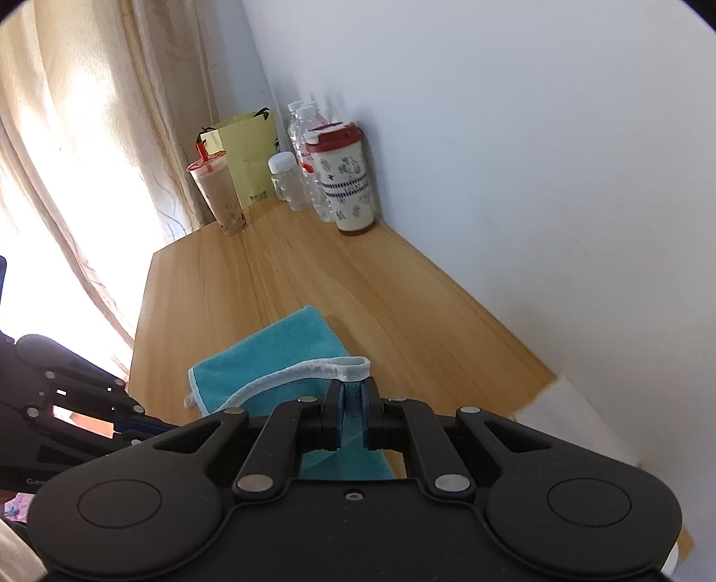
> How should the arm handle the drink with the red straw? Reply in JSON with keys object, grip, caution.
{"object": "drink cup with red straw", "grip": "gentle grasp around the side of the cup", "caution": "keep it upright and don't squeeze hard or knock the straw"}
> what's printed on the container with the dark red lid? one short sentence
It has small dark drawings and bands of dark markings on a white background.
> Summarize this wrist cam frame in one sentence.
A black gripper is pinching a teal cloth with a pale edge over a wooden table, with drinks, bottles and a yellow-green bag at the far end near a curtain.
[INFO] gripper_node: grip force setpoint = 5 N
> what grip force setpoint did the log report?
5 N
> Could you figure out which of pixel [504, 295] and pixel [539, 162] is farther away?
Pixel [504, 295]
> What depth would a depth sensor at the camera report for the sunlit beige curtain at [90, 133]?
Around 0.806 m
> quick check: pixel [205, 243] or pixel [512, 335] closer to cam?
Pixel [512, 335]
